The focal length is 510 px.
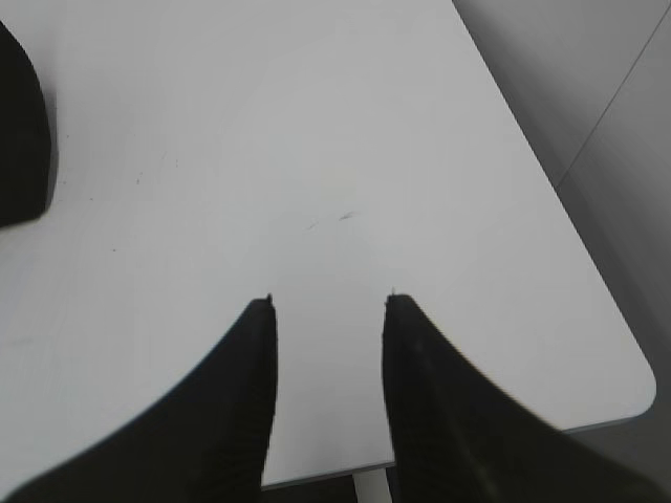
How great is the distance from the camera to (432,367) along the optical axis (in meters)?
0.087

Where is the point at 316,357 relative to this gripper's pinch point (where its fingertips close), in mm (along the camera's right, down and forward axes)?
(-13, 54, 205)

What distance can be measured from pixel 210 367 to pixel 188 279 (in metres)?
0.280

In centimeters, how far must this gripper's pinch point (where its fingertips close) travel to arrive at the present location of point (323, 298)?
22.8

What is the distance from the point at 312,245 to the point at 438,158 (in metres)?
0.130

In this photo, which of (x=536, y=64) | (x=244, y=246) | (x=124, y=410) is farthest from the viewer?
(x=536, y=64)

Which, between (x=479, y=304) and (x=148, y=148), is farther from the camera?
(x=148, y=148)

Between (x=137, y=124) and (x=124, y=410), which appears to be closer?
(x=124, y=410)

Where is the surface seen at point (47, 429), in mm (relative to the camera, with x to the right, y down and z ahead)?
(-169, 114, 301)

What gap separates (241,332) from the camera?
3.88 inches

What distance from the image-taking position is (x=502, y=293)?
13.85 inches

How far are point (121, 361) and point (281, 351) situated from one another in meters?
0.100

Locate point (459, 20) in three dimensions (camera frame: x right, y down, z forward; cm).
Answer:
(12.2, -21.2, 51.7)

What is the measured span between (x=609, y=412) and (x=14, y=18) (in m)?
0.604

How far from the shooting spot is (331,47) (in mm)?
490

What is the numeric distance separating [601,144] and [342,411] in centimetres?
32.2

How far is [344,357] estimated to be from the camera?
1.070 ft

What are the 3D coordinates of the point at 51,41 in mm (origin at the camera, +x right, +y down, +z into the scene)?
(-267, -179, 485)

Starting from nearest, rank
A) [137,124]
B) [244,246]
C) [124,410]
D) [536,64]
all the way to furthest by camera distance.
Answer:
[124,410]
[244,246]
[137,124]
[536,64]

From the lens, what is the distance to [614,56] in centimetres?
41.1

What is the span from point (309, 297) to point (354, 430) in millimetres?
90

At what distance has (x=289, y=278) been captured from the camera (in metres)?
0.356

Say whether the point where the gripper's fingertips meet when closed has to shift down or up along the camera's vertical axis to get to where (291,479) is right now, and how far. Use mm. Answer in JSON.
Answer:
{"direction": "down", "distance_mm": 112}

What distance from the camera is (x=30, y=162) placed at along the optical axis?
1.213 ft

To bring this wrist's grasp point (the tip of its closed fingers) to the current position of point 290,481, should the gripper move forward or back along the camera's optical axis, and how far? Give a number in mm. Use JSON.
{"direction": "forward", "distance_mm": 168}

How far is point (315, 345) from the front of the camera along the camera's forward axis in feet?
1.083

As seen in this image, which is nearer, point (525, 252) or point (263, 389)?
point (263, 389)
